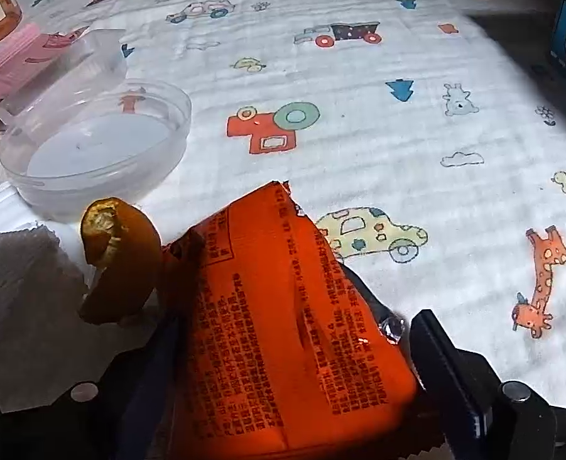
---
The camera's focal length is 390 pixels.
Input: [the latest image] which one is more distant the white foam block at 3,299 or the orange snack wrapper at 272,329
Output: white foam block
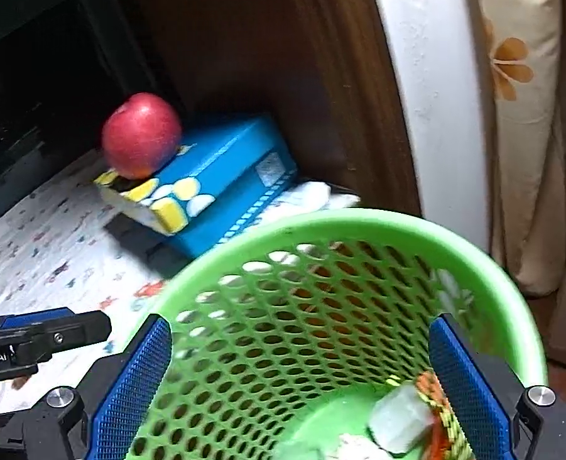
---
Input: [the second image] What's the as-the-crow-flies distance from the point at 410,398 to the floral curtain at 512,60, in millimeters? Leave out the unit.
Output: 450
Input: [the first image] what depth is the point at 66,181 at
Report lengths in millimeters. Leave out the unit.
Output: 158
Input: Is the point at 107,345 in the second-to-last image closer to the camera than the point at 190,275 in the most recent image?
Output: yes
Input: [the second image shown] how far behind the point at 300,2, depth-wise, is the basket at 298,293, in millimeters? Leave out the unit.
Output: 61
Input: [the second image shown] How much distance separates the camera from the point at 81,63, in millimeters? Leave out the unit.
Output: 793
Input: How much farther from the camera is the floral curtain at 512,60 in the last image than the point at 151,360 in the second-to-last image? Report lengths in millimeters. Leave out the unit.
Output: 340
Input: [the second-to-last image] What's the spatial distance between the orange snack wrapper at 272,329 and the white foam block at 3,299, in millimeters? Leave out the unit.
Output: 134
